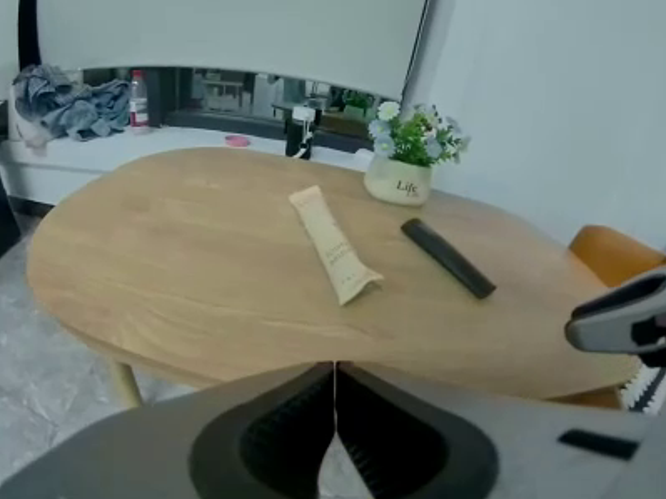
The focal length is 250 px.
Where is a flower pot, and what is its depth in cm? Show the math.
Position in the image: (391, 181)
Edges: (393, 203), (402, 162)
Span in the image = √((402 − 393)² + (203 − 162)²) = 42 px
True span ≈ 7.4 cm
Distance from the camera = focal length × true span / span in the image = 250 × 7.4 / 42 = 44.0 cm
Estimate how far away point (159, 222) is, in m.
0.273
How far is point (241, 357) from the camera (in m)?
0.166
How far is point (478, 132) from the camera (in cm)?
62.3
